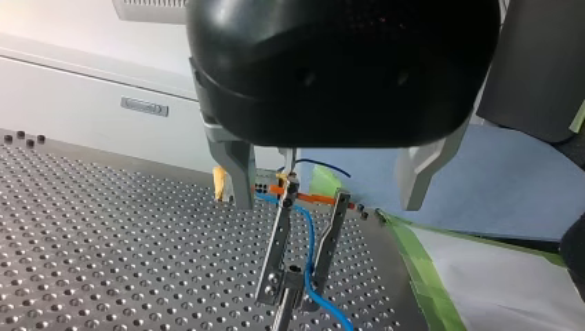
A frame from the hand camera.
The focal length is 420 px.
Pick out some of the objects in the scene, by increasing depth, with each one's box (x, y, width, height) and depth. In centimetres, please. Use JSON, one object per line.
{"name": "metal bracket", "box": [302, 189, 48, 123], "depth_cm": 19.6}
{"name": "metal bracket", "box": [255, 177, 44, 128], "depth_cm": 20.0}
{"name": "metal bracket", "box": [270, 265, 34, 66], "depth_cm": 20.3}
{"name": "green tape", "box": [388, 219, 78, 112], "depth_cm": 47.1}
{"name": "white paper sheet", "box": [411, 228, 174, 103], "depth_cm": 53.1}
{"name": "green tape", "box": [377, 210, 189, 58], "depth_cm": 68.8}

